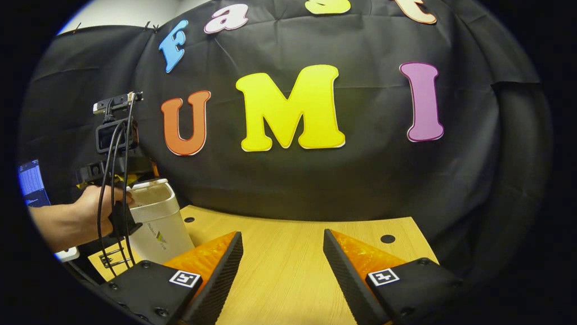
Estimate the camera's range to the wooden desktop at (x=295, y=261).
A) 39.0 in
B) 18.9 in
B
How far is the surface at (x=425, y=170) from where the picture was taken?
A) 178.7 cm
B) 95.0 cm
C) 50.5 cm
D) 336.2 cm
C
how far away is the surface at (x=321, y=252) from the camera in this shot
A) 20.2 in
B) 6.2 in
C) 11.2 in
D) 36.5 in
A
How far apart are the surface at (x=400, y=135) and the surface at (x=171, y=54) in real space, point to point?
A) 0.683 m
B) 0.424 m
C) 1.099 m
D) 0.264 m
C
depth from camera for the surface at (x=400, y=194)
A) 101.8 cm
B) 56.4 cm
B
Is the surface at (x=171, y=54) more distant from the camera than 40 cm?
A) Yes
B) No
A
